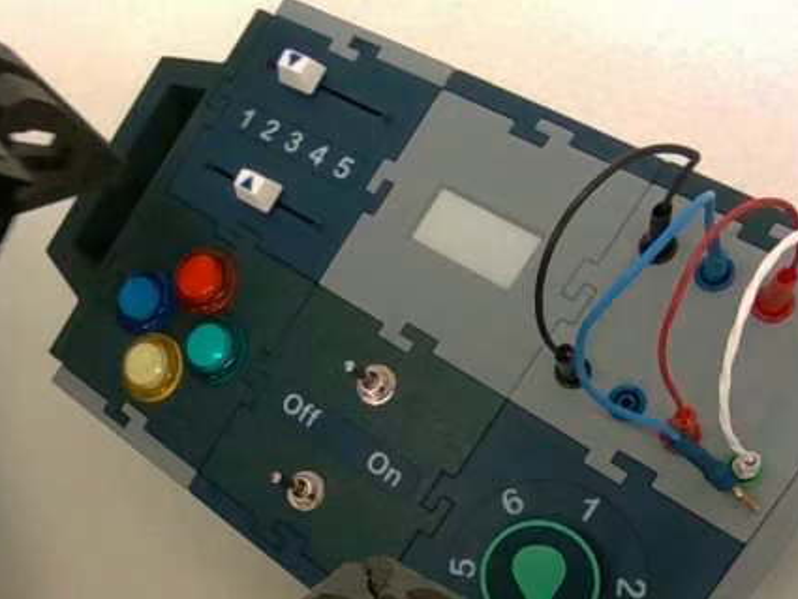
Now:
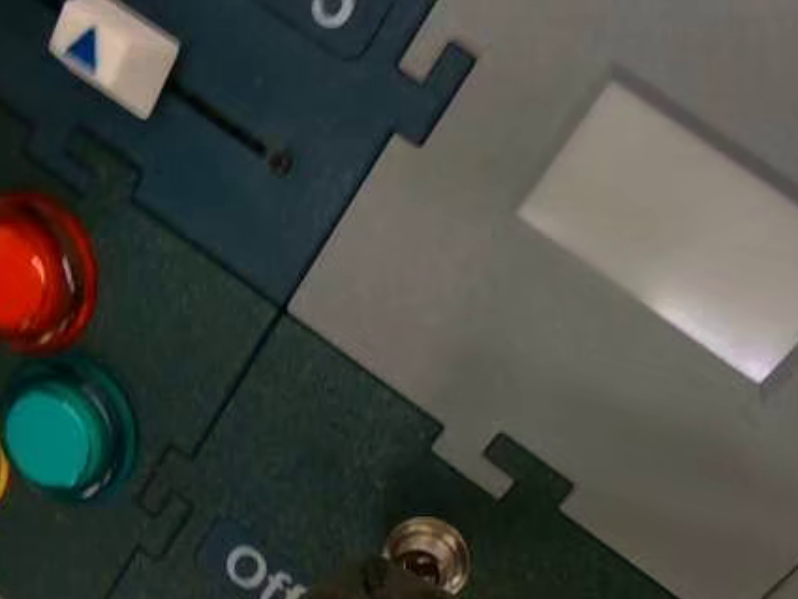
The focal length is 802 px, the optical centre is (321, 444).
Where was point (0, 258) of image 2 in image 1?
[199, 268]
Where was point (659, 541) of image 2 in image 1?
[475, 360]
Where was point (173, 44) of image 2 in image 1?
[280, 185]
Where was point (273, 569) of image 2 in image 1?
[306, 403]
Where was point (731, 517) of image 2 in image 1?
[502, 345]
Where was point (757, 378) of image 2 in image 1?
[505, 288]
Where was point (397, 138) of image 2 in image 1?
[364, 213]
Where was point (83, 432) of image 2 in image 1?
[224, 340]
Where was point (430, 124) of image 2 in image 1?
[377, 207]
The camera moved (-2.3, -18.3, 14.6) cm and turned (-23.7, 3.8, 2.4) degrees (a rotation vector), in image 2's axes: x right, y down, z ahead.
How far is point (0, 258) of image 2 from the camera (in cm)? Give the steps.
Same point in image 1: (199, 268)
Lens distortion: small
Without the rotation = (199, 268) rotated by (23.7, -3.8, -2.4) degrees = (95, -138)
Shift in y = -138 - 258 = -396 px
Pixels from centre = -138 - 444 = -582 px
Depth = (focal length * move down - pixels from centre * move ahead) / shift = (802 * (-18.3) - (-582) * 14.6) / (-396) = (-14676.6 - (-8497.2)) / (-396) = -6179.4 / (-396) = 15.6 cm
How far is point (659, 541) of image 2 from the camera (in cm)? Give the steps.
Same point in image 1: (475, 360)
Lens distortion: small
Without the rotation = (475, 360) rotated by (23.7, -3.8, -2.4) degrees = (426, -16)
Shift in y = -16 - 541 = -557 px
Pixels from centre = -16 - 444 = -460 px
Depth = (focal length * move down - pixels from centre * move ahead) / shift = (802 * (-18.3) - (-460) * 14.6) / (-557) = (-14676.6 - (-6716)) / (-557) = -7960.6 / (-557) = 14.3 cm
